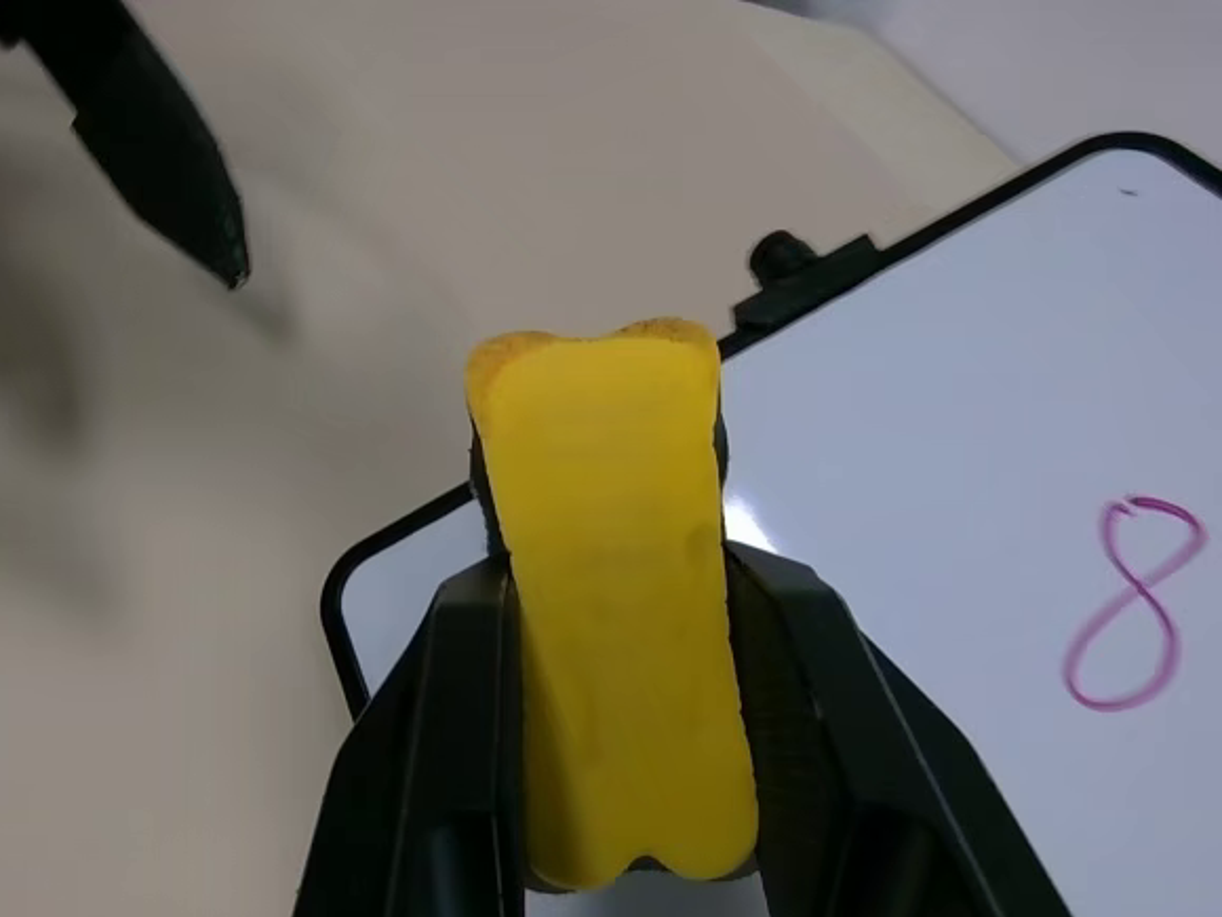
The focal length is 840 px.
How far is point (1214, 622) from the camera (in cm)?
12.9
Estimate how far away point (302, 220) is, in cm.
28.0
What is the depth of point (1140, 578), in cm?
13.5
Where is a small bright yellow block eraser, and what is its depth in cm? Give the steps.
Pixel: (597, 426)
Endpoints: (590, 341), (633, 860)
Apparent size = sqrt((633 - 590)^2 + (860 - 341)^2) = 521 px
True size: about 5.5 cm
Distance from the camera = focal length * true size / apparent size = 840 * 5.5 / 521 = 8.9 cm
